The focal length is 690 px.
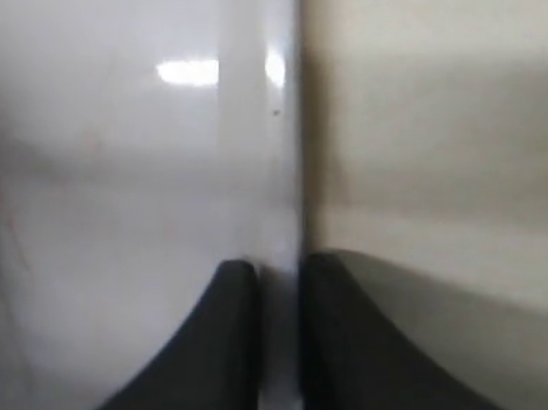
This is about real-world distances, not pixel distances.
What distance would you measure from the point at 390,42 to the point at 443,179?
25 millimetres

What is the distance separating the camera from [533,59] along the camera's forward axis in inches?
4.35

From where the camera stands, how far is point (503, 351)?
4.64 inches

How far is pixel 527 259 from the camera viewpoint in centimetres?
11.5

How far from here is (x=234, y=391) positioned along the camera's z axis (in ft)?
0.257

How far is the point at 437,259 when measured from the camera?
0.394 feet

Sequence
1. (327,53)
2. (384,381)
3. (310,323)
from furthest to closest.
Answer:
(327,53)
(310,323)
(384,381)

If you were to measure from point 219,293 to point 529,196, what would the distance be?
0.052 m

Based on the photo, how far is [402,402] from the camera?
7.3 cm

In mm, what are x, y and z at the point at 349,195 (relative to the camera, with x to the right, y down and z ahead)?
(14, -2, 125)

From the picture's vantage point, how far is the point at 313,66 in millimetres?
124

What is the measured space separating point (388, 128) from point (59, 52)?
6.5 centimetres

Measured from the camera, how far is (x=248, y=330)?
0.097 m

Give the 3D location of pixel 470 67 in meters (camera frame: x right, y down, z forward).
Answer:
(0.032, -0.023, 0.114)

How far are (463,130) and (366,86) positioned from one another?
0.060ft

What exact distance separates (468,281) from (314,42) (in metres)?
0.049

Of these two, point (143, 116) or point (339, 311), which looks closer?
point (339, 311)

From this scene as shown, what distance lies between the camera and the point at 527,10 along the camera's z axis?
110mm

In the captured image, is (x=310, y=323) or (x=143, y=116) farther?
(x=143, y=116)

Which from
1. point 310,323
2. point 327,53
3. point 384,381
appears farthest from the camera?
point 327,53

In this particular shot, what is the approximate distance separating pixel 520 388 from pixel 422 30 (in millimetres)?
61

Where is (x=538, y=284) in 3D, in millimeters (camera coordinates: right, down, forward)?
(42, 13, 114)
